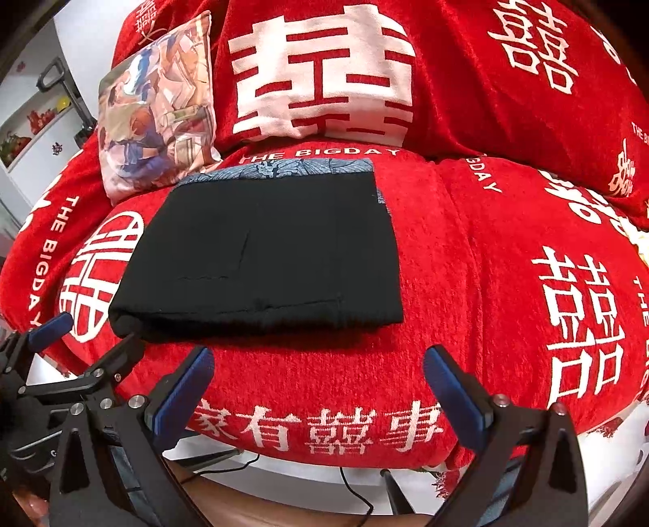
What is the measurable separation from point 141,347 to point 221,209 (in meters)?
0.162

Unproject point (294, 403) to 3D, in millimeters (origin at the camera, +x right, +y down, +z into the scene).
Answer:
(-21, 121, 216)

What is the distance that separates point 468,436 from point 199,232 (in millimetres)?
260

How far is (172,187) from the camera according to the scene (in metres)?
0.432

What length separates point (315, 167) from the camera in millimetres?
258

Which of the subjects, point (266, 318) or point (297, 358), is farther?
point (297, 358)

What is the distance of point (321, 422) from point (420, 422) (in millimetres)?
97

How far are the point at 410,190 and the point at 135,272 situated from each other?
1.253 feet

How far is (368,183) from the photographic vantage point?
0.240 m

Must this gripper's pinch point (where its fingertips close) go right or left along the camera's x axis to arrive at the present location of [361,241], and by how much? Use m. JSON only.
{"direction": "right", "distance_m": 0.036}

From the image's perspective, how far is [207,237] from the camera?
0.224 metres

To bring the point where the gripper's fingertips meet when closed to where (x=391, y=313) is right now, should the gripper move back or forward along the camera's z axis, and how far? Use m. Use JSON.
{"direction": "forward", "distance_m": 0.040}

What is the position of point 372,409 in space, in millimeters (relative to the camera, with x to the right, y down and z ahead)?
(51, 124, 206)

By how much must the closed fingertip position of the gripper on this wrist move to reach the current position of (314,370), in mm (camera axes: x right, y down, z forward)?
(-4, 51, 93)

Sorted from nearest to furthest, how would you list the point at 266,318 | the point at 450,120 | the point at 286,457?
the point at 266,318 → the point at 286,457 → the point at 450,120

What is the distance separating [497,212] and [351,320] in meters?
0.319

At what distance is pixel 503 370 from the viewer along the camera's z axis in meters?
0.193

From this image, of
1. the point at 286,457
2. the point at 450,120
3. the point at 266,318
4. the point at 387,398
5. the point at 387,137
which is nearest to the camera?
the point at 266,318

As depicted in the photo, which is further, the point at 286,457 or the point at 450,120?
the point at 450,120

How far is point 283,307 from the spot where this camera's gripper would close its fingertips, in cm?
5.6

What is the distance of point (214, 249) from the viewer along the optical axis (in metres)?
0.215

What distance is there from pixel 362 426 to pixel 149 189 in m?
0.584

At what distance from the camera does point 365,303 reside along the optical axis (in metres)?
0.171

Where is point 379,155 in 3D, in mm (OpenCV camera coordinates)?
(116, -229, 419)

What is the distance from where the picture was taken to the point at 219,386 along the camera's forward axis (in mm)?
229

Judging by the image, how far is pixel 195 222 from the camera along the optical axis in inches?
9.35
